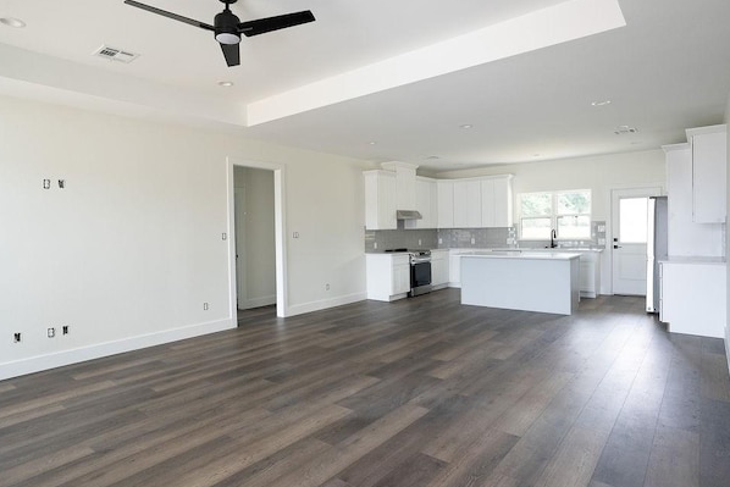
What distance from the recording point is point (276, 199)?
6599 millimetres

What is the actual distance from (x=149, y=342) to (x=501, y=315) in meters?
4.78

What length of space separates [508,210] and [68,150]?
24.8ft

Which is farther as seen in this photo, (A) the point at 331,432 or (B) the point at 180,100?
(B) the point at 180,100

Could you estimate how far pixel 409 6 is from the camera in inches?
120

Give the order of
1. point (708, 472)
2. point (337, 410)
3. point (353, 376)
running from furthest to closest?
point (353, 376)
point (337, 410)
point (708, 472)

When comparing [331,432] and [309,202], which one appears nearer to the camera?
[331,432]

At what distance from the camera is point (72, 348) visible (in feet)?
14.7

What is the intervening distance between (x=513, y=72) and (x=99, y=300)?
479 centimetres

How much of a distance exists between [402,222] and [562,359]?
5168 millimetres

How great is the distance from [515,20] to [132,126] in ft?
13.8

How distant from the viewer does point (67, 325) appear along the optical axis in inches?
175

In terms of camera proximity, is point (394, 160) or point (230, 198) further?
point (394, 160)

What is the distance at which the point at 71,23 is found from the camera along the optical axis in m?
3.23

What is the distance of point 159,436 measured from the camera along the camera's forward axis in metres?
2.85

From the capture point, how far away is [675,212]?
5742mm

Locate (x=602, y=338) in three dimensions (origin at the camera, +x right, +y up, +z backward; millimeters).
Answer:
(2778, -1112, -5045)

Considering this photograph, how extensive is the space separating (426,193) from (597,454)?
7.22 metres

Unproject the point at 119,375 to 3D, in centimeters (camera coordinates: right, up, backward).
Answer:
(-235, -126, -408)

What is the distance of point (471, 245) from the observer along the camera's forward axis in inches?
386

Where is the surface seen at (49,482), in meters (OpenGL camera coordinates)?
(-1.73, -1.31, -2.34)

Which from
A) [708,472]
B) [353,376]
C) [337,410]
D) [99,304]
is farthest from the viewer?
[99,304]

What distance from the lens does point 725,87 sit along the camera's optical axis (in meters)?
4.26
